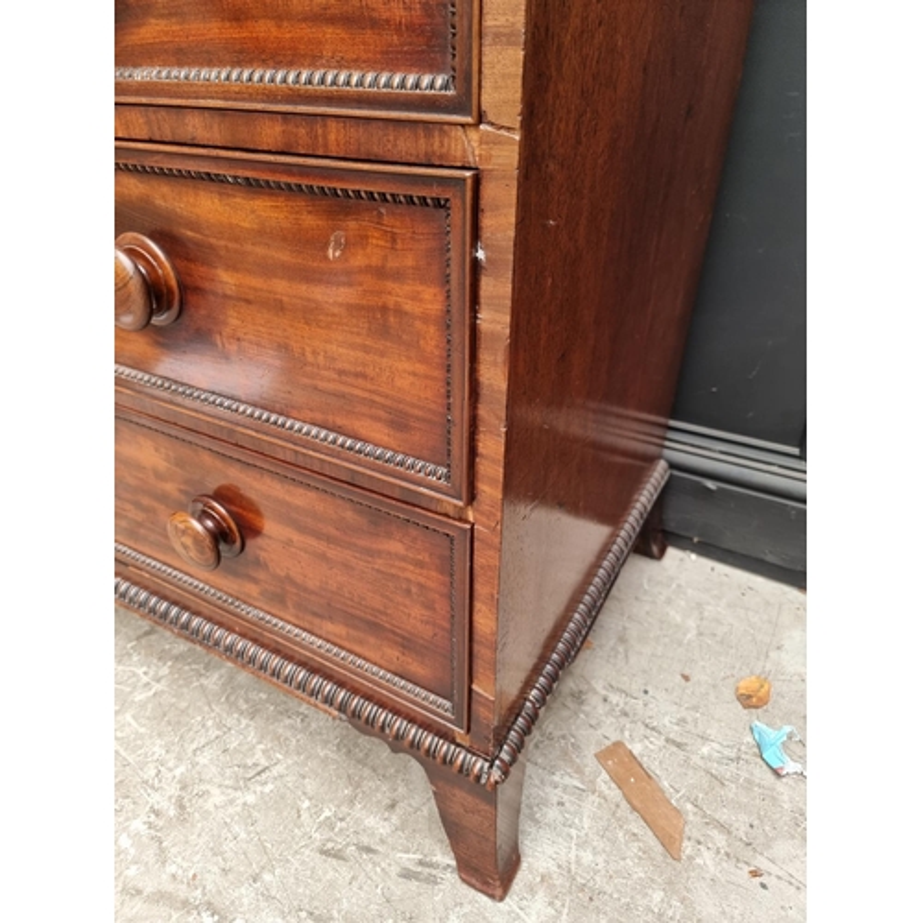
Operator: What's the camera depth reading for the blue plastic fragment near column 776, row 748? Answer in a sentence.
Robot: The range from the camera to the blue plastic fragment near column 776, row 748 is 102.5 cm.
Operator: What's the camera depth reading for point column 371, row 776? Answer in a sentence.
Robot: The range from the camera to point column 371, row 776 is 100.7 cm.
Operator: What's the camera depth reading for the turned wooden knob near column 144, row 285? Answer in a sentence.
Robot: The range from the camera to the turned wooden knob near column 144, row 285 is 80.0 cm.
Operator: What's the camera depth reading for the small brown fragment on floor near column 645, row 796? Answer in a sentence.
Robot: The range from the camera to the small brown fragment on floor near column 645, row 796 is 98.8 cm.
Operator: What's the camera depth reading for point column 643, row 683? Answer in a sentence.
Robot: The range from the camera to point column 643, row 683 is 110.5 cm.
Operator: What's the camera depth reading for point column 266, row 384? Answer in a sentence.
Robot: The range from the camera to point column 266, row 384 is 80.5 cm.
